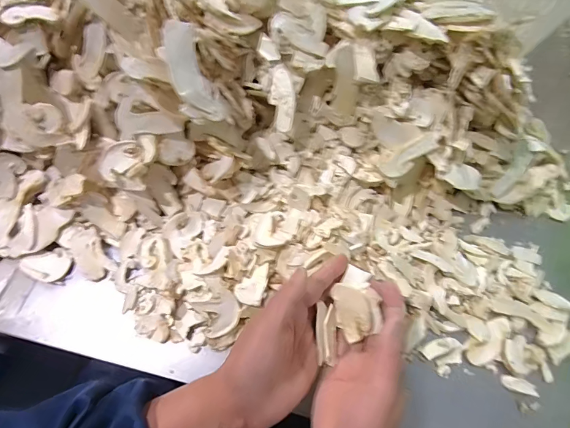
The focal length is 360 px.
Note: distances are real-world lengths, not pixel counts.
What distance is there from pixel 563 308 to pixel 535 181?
16.8 cm

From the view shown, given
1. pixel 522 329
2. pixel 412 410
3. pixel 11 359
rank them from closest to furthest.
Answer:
1. pixel 412 410
2. pixel 522 329
3. pixel 11 359

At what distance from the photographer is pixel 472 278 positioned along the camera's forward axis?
45.1 cm

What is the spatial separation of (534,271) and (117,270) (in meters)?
0.526

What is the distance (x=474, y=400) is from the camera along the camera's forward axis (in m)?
0.397

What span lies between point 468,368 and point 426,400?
62 millimetres

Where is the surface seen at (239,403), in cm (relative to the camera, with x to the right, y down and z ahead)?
(-3.5, 14.7, 27.6)

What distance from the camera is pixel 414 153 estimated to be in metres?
0.444

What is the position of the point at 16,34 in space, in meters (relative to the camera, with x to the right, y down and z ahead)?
(-0.297, -0.199, 0.393)

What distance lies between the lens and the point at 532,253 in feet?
1.571

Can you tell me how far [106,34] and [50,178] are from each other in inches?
7.99

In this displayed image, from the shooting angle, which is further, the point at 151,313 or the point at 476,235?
the point at 476,235

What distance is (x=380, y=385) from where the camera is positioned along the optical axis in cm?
29.1

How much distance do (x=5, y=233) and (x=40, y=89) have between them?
184mm

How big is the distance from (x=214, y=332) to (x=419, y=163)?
33.7cm

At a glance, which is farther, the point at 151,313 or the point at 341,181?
the point at 341,181

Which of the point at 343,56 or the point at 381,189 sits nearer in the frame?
the point at 343,56

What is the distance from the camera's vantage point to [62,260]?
442 millimetres

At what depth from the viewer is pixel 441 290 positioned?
0.426 m

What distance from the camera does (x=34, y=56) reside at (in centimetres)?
40.9

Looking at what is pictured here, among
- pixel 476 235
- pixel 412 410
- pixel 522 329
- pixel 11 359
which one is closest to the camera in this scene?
pixel 412 410

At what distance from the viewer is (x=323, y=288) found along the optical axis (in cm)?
34.4

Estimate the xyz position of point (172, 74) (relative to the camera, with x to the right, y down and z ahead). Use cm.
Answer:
(-11.8, -14.6, 37.3)
